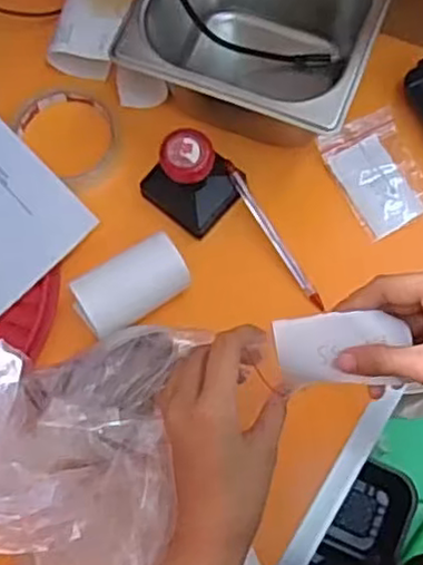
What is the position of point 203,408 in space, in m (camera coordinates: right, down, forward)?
(-0.004, 0.068, 0.400)

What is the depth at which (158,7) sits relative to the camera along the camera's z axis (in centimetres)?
61.3

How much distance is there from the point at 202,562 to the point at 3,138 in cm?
38.0

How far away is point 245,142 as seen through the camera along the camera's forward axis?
0.631 meters

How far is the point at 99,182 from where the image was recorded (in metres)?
0.602

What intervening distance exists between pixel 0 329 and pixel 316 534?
0.916 ft

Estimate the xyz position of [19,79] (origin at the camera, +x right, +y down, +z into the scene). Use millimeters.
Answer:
(-159, -170, 648)

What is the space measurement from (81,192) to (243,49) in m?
0.192

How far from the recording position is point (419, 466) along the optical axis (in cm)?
68.9

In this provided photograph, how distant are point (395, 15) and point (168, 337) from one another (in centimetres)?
35.4

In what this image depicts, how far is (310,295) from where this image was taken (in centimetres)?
58.0

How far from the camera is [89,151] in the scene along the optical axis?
622mm

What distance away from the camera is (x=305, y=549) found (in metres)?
0.517

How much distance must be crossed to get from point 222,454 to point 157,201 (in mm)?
263

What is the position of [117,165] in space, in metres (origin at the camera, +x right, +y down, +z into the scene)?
(-0.074, -0.094, 0.612)

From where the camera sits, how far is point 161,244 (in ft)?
1.827

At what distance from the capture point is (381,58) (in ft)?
2.100

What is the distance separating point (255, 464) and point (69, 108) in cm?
36.6
